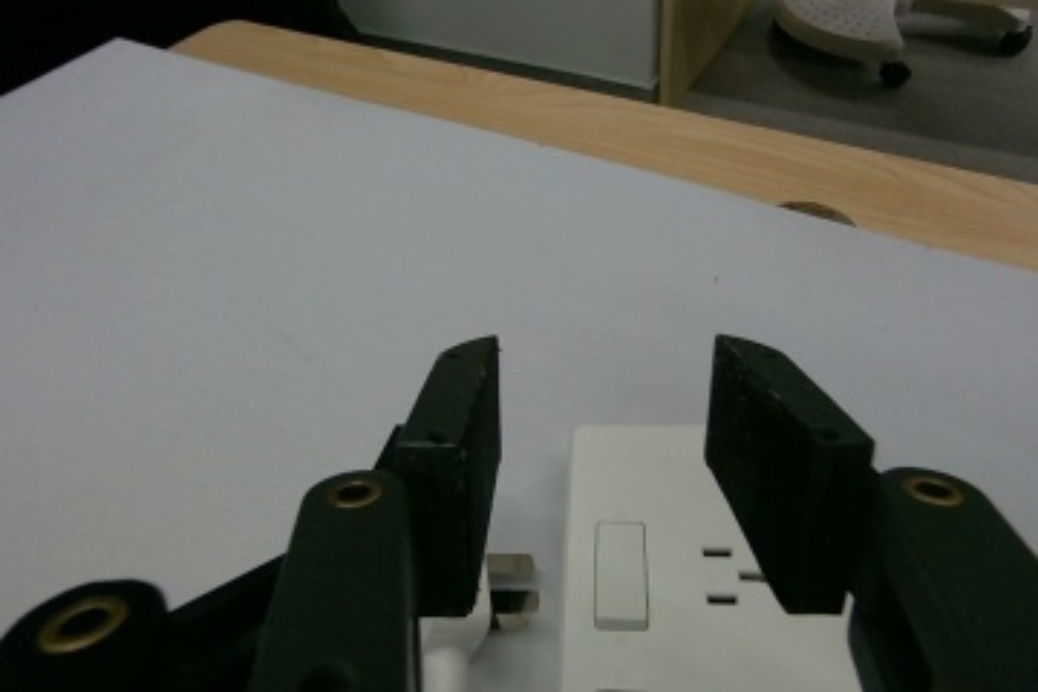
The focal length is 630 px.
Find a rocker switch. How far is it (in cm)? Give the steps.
Position in the image: (621, 572)
Endpoints: (621, 523), (621, 630)
Apparent size = 630 - 523 = 107 px
Actual size ≈ 2.8 cm
Distance = focal length * actual size / apparent size = 630 * 2.8 / 107 = 16.5 cm
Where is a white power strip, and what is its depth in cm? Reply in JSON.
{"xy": [664, 575], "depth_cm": 17.0}
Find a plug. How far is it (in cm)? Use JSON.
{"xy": [508, 589], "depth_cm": 17.9}
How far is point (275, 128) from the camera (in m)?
0.392
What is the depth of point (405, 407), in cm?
24.3
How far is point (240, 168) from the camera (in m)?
0.364
